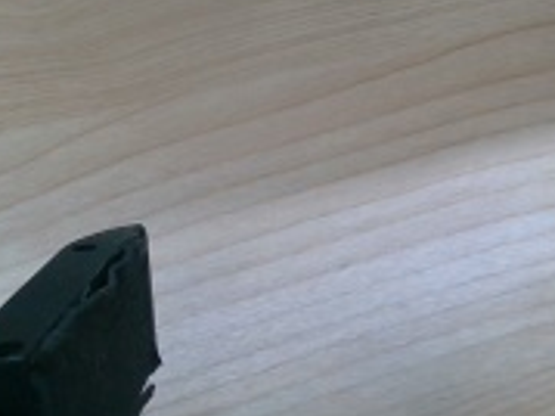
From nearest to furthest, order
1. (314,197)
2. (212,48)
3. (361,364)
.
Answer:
(361,364), (314,197), (212,48)

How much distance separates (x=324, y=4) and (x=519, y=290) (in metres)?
0.09

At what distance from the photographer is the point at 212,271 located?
138 millimetres

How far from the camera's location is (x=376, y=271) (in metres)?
0.14

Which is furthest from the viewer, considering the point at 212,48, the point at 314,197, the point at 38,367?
the point at 212,48

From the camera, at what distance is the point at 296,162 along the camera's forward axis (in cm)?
15.3

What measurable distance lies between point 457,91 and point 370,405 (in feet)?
0.27

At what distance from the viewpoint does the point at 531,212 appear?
14.7 cm

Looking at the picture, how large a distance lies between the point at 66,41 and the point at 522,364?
13.1cm

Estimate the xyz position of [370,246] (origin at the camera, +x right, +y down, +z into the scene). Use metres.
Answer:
(0.020, 0.008, 0.142)

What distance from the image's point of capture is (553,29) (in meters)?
0.18

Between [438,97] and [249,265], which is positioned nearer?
[249,265]

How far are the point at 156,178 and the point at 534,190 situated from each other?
0.09m

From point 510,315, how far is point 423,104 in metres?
0.06

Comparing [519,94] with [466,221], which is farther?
[519,94]

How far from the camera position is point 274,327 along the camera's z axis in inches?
5.17

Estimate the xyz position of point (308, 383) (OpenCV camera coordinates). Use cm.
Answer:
(0.6, 3.3, 12.5)

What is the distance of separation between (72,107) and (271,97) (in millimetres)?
46

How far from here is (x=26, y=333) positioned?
7.1cm

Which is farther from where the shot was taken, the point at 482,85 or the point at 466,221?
the point at 482,85

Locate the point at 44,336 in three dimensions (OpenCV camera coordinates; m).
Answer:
(-0.024, 0.013, 0.070)

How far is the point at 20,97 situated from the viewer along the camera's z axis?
16.2 cm

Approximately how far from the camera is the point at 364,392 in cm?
12.4
